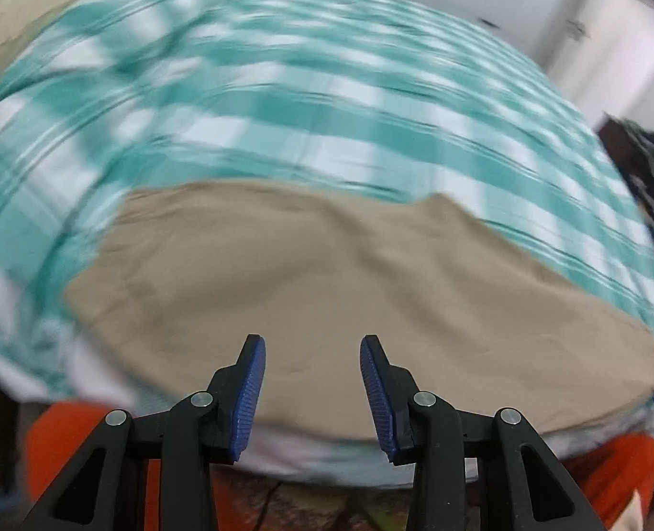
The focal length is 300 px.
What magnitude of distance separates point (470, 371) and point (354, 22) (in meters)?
0.937

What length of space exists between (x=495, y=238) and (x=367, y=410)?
26.3 cm

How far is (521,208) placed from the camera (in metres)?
0.384

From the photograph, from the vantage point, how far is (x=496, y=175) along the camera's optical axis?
0.406 m

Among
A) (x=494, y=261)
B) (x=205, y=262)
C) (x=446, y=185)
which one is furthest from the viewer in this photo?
(x=446, y=185)

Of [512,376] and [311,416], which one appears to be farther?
[512,376]

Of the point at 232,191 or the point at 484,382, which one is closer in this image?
the point at 484,382

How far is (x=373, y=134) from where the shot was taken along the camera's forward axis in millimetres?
389

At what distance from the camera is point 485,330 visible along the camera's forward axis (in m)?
0.266

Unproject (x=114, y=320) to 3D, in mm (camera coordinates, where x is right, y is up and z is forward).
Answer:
(-159, -42, 178)

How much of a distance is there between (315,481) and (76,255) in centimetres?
30.7

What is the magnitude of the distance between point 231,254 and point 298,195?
3.38 inches

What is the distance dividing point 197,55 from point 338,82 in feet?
0.950

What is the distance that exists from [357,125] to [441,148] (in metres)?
0.134

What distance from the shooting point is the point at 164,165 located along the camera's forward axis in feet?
0.973

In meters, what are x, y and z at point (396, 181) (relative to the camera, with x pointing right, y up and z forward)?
(0.089, 0.106, 0.355)

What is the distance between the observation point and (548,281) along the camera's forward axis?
0.320 meters

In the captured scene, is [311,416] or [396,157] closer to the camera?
[311,416]

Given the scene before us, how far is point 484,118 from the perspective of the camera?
48.0 cm

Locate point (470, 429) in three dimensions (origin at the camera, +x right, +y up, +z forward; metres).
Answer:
(0.041, -0.046, 0.066)

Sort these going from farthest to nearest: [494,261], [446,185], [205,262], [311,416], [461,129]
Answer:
[461,129], [446,185], [494,261], [205,262], [311,416]

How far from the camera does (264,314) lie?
0.720 ft

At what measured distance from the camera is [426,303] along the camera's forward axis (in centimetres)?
26.6
